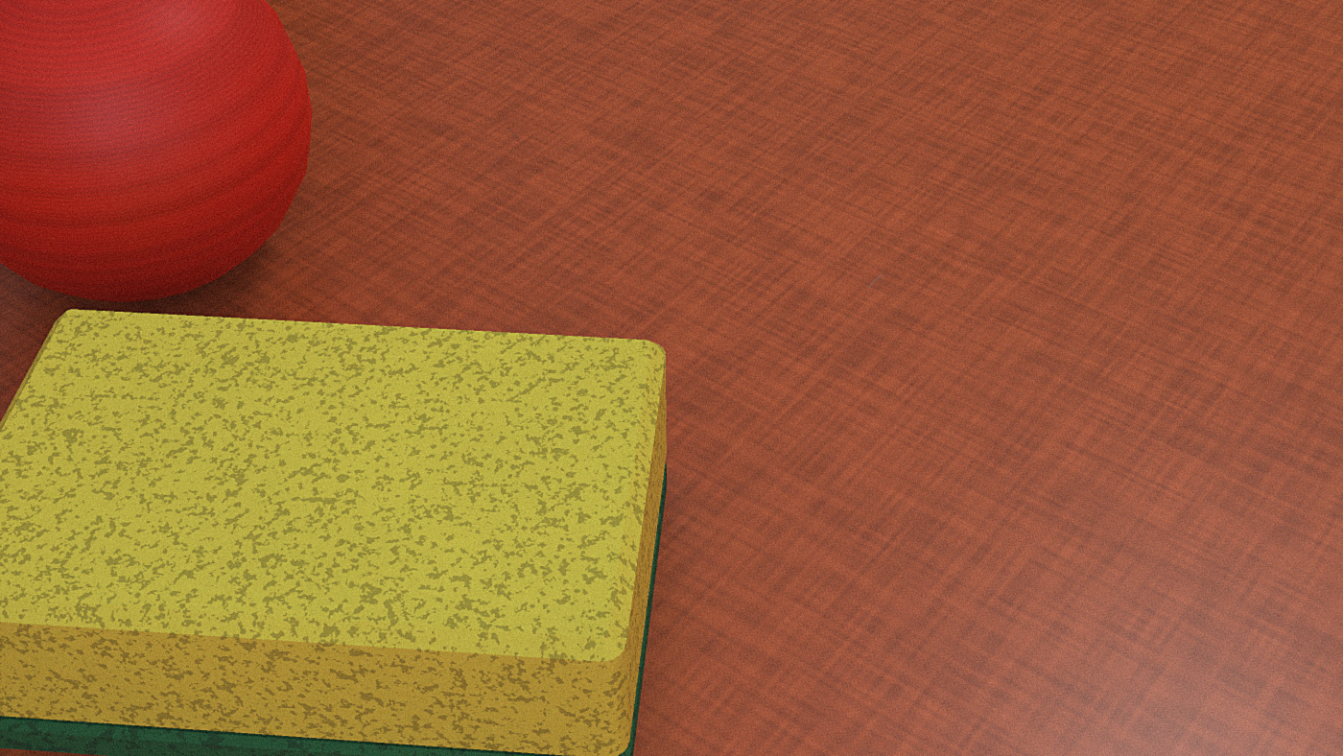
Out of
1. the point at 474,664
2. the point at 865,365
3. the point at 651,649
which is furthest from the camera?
the point at 865,365

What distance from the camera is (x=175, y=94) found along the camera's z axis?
0.834 feet

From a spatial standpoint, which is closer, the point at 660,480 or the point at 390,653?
the point at 390,653

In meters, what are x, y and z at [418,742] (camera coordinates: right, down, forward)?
(-0.031, 0.045, 0.212)

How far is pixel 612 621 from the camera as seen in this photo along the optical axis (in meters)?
0.200

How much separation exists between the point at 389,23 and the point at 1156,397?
0.176 meters

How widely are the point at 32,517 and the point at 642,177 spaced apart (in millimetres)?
136

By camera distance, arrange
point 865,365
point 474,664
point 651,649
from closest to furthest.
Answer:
point 474,664
point 651,649
point 865,365

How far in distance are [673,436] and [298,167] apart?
0.076 m

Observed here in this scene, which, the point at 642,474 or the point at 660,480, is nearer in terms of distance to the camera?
the point at 642,474

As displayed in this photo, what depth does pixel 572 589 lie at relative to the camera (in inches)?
8.02

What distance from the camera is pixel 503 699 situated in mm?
205

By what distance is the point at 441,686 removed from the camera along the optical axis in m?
0.204

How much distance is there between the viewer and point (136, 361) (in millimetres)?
234

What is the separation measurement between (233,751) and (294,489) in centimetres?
3.4

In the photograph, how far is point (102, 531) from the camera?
211 mm

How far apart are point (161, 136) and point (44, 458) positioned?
5.7 cm

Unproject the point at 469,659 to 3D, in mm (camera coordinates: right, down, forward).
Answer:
(-23, 33, 200)

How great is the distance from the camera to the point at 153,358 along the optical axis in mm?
235

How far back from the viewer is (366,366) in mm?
233

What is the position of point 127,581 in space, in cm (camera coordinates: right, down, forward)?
(-6.5, 2.4, 20.5)

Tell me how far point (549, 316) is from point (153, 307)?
0.066 m
